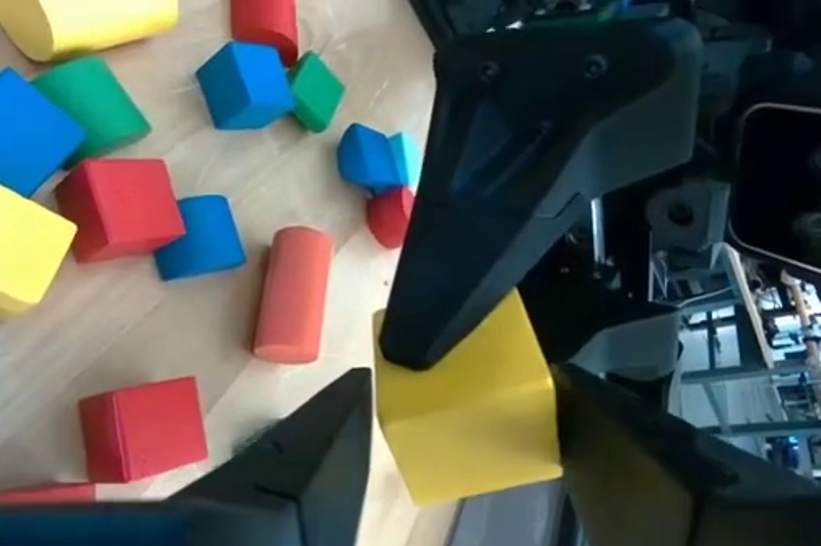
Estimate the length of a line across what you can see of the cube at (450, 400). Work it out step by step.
Real size ≈ 3.1 cm
Edges: (378, 413), (553, 383)
Size in pixels = √((553 − 378)² + (413 − 383)²) = 178 px
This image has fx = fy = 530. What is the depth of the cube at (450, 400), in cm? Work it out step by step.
Distance = focal length × real size ÷ size in pixels = 530 × 3.1 ÷ 178 = 9.2 cm
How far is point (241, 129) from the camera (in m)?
0.266
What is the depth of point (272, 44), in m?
0.280
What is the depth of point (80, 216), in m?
0.184
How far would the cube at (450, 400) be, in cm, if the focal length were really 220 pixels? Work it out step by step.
Distance = focal length × real size ÷ size in pixels = 220 × 3.1 ÷ 178 = 3.8 cm
